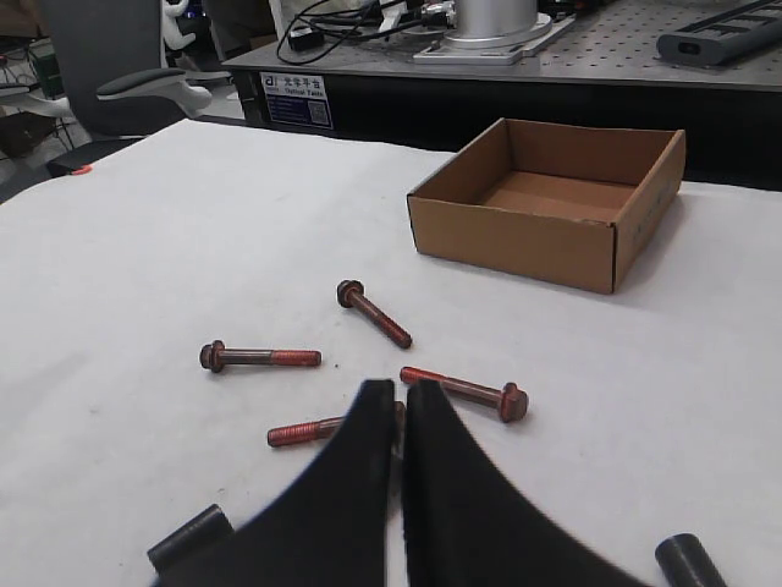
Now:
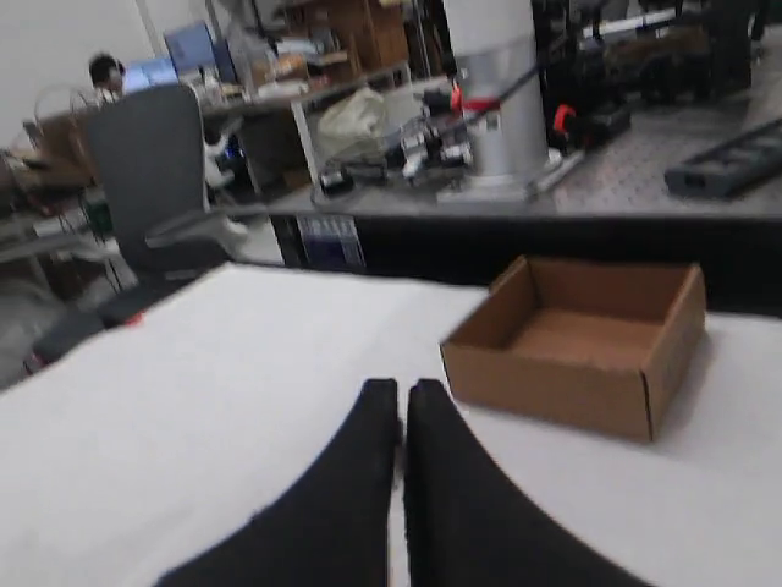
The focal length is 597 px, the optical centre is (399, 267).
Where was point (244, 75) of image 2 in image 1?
out of view
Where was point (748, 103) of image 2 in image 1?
out of view
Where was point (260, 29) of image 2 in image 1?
out of view
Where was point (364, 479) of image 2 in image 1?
on the gripper
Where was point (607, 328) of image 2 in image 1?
[580, 189]
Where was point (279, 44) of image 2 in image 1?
out of view
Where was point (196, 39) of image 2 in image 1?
out of view
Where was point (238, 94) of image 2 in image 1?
out of view
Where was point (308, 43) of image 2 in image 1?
out of view
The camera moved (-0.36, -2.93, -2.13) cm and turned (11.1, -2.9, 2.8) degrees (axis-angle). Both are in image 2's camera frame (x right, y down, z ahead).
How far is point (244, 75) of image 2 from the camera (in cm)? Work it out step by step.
In image 1: out of view, so can't triangulate
Depth ≈ 296.8 cm
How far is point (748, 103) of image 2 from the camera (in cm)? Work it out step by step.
In image 1: out of view, so can't triangulate
Depth ≈ 87.1 cm
